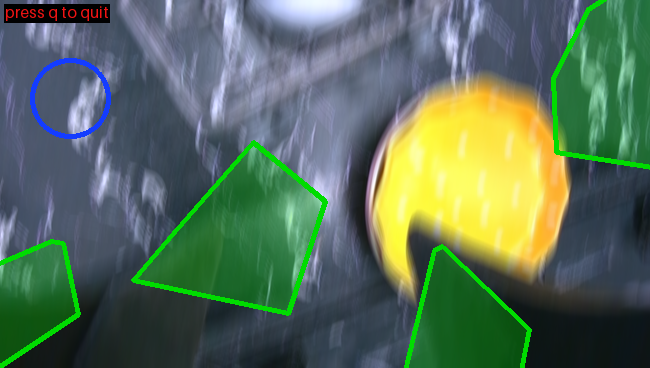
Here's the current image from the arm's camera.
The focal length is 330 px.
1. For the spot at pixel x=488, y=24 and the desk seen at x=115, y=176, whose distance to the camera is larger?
The spot at pixel x=488, y=24
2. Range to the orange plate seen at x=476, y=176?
Roughly 29.7 cm
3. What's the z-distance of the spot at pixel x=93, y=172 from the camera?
Roughly 26.5 cm
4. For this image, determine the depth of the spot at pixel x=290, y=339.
Roughly 32.3 cm
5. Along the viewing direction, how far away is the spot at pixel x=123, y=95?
Roughly 26.1 cm
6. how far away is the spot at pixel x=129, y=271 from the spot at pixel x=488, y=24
Roughly 35.5 cm
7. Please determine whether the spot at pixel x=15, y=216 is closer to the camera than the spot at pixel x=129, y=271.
No
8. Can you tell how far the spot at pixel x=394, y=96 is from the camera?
Roughly 30.3 cm
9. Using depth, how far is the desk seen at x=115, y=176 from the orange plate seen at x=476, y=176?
Roughly 30.9 cm
